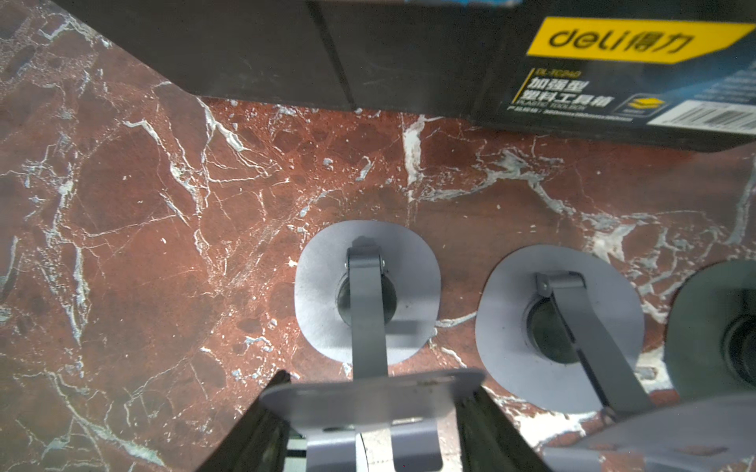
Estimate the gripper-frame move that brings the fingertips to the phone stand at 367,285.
Left 2 mm, then up 15 mm, then forward 34 mm.
